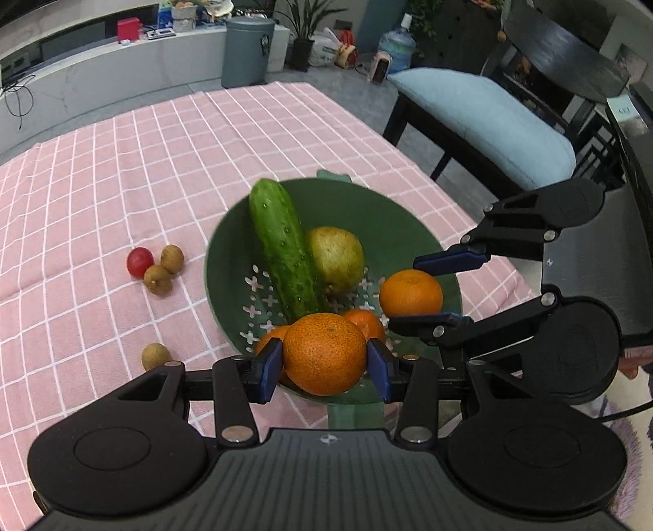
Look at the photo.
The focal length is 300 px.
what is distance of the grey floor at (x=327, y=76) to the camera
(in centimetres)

Maybe 165.6 cm.

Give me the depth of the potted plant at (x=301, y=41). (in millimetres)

1445 mm from the camera.

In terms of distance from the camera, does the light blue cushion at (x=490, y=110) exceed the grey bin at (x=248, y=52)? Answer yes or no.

no

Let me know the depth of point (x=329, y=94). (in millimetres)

About 1480 mm from the camera.

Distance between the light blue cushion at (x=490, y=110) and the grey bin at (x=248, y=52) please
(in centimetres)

It comes to 120.3 cm.

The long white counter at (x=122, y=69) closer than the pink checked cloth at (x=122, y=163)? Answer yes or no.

no

